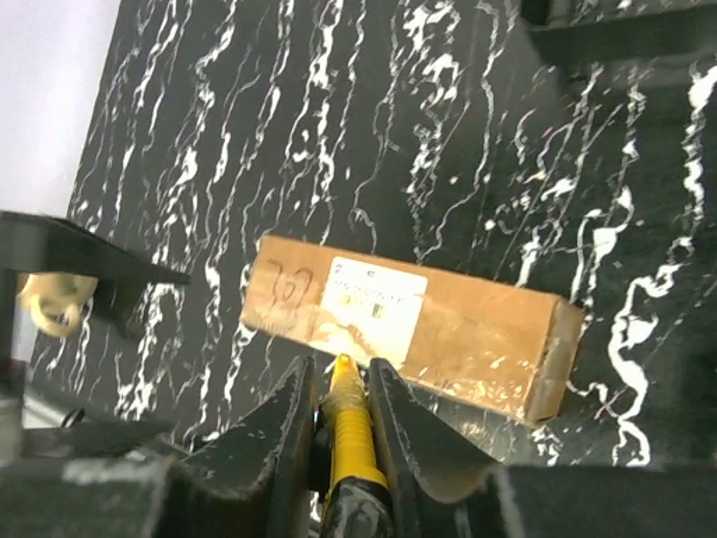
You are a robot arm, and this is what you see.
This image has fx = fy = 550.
Operator: The spot at pixel <143, 148> is how far from the camera, in m? Tell me briefly.
Robot: Roughly 0.672 m.
Operator: Which is at less depth: the spot at pixel <577, 148> or the spot at pixel <162, 92>? Tell me briefly.
Robot: The spot at pixel <577, 148> is closer.
Operator: Say how far the spot at pixel <577, 148> is from the spot at pixel <556, 398>. I need it in m. Tell me briefly.
Robot: The distance is about 0.172 m.
Operator: For this image, determine the depth of the spot at pixel <549, 189>. I need it in m. Tell me briefly.
Robot: 0.389 m.
Operator: the depth at the spot at pixel <436, 196>, in m? Tell me briefly.
Robot: Approximately 0.436 m.
